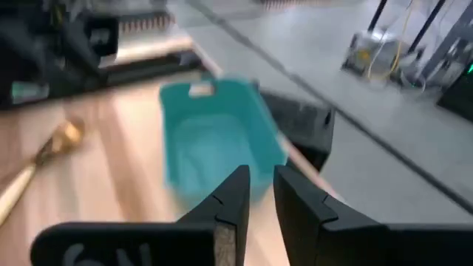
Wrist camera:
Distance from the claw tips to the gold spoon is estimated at 35.8 cm.
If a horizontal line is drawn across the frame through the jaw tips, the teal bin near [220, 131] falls above it.
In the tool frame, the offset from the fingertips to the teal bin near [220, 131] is 4.5 cm to the left, 8.9 cm down and 29.8 cm forward.
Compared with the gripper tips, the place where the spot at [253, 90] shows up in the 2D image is higher.
